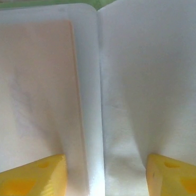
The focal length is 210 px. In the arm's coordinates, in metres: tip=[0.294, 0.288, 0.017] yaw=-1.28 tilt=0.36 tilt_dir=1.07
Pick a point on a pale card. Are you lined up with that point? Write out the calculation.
Pale card: pixel (21, 79)
Going straight down, the gripper lands at: (111, 156)
Gap right in the picture ~ -0.044 m
Gap up in the picture ~ 0.037 m
Picture right, in the arm's axes = (cos(yaw), sin(yaw)) = (cos(-1.28), sin(-1.28)) = (0.287, -0.958)
Picture up, in the arm's axes = (-sin(yaw), cos(yaw)) = (0.958, 0.287)
Move = gap right * picture right + gap up * picture up = -0.044 * (0.287, -0.958) + 0.037 * (0.958, 0.287) = (0.023, 0.053) m
New position = tip + move = (0.294, 0.288) + (0.023, 0.053) = (0.317, 0.341) m
Distance to move = sqrt(0.023**2 + 0.053**2) = 0.058 m
Lined up (within 0.02 m)? 0.058 >= 0.02, so no
